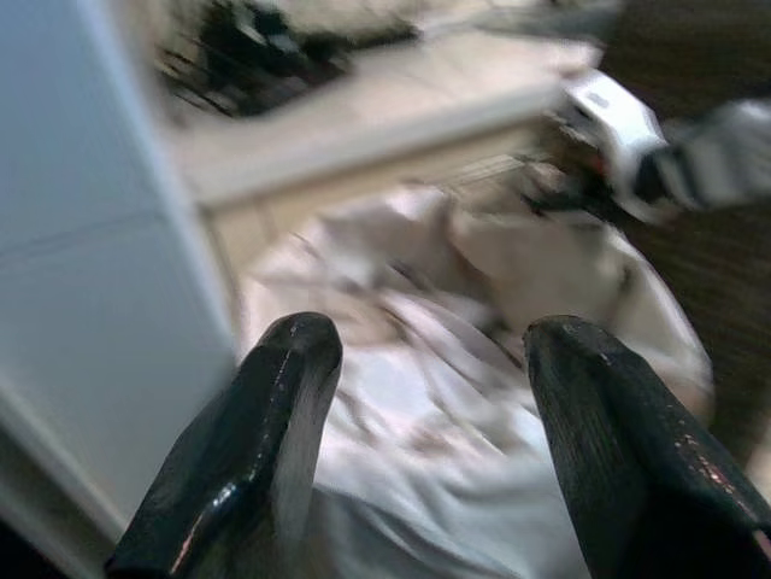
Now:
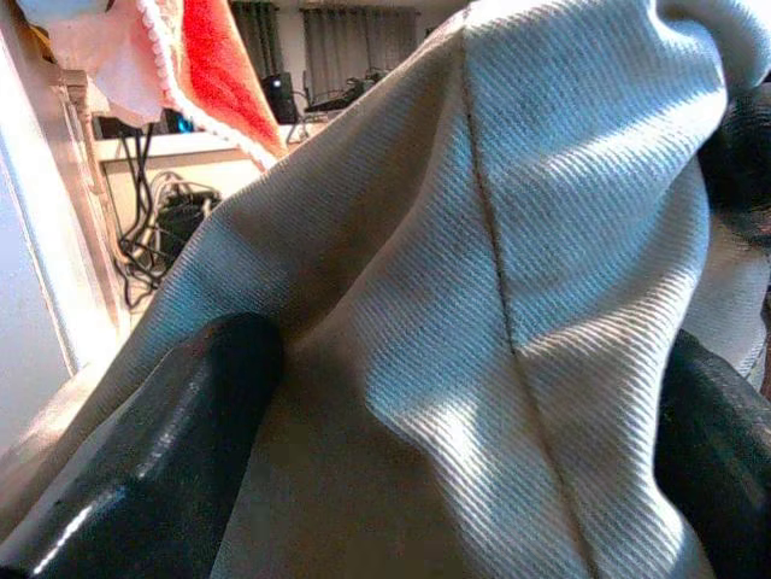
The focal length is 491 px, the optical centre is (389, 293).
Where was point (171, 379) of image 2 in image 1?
on the gripper
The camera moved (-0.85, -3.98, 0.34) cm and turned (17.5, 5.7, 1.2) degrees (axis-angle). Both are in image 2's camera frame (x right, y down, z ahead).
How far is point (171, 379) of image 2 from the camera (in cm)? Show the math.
Same point in image 1: it moves with the camera, so can't triangulate
Estimated depth ≈ 7.2 cm
